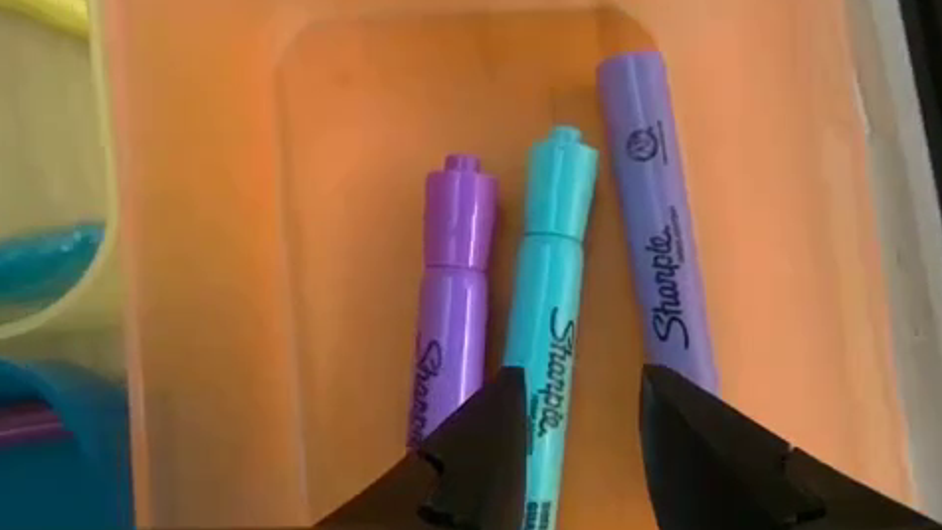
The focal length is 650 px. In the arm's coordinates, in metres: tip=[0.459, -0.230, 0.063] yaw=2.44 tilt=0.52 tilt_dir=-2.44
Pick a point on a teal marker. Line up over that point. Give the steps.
Teal marker: pixel (541, 349)
Where the gripper would land: (542, 390)
Offset right in the picture ≈ -0.001 m
Offset up in the picture ≈ 0.010 m
Picture right, in the arm's axes = (cos(yaw), sin(yaw)) = (cos(2.44), sin(2.44)) = (-0.764, 0.645)
Picture up, in the arm's axes = (-sin(yaw), cos(yaw)) = (-0.645, -0.764)
Move = offset right · picture right + offset up · picture up = -0.001 · (-0.764, 0.645) + 0.010 · (-0.645, -0.764) = (-0.006, -0.008) m
New position = tip + move = (0.459, -0.230) + (-0.006, -0.008) = (0.453, -0.238) m
Distance to move = √((-0.006)² + (-0.008)²) = 0.010 m
Lined up to begin with (within 0.02 m)? 0.010 < 0.02, so yes
